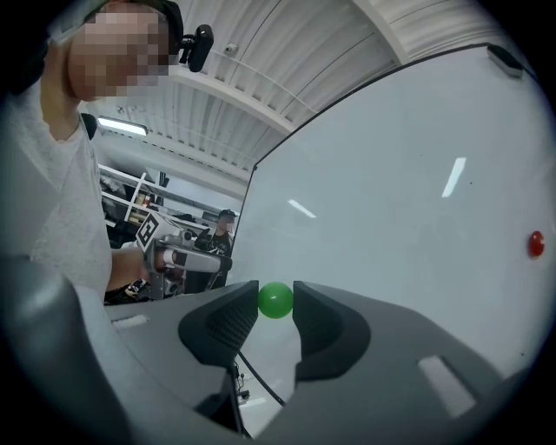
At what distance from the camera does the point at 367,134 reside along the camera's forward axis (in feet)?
0.727

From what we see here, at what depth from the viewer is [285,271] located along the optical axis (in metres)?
0.312

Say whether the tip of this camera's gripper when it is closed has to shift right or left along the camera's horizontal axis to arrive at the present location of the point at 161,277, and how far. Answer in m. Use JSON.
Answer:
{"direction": "left", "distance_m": 0.188}

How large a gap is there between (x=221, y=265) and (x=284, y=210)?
10.41 inches

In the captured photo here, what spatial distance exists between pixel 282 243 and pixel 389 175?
0.946ft

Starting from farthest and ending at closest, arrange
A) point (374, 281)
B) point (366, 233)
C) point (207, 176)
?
point (207, 176), point (366, 233), point (374, 281)

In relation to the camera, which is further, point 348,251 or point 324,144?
point 324,144

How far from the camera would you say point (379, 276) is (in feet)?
0.486

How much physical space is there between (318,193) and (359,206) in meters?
0.114

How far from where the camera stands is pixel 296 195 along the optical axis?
376mm

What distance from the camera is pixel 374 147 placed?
0.202 metres

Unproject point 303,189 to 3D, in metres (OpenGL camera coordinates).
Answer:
(0.072, 0.084, -0.356)

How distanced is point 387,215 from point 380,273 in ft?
0.282

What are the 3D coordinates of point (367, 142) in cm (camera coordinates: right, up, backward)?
(18.8, 16.3, -21.8)

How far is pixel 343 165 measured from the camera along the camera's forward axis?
0.859 feet

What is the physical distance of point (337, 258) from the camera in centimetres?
21.4

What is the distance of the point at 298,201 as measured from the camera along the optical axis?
1.183 ft

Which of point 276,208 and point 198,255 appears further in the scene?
point 276,208

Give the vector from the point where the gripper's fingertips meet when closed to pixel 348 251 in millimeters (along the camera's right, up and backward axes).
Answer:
(126, 0, -95)

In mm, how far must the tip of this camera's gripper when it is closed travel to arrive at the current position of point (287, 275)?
215

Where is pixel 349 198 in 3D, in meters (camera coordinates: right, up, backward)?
(0.136, 0.041, -0.229)

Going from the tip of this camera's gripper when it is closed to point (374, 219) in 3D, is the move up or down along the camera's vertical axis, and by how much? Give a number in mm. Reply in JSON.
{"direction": "up", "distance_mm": 54}

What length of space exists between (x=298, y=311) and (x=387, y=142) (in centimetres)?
30.1

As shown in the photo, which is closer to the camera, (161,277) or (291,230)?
(161,277)

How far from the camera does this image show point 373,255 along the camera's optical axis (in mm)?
166

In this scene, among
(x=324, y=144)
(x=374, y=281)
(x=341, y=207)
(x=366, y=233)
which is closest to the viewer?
(x=374, y=281)

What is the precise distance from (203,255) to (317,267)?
7.99 inches
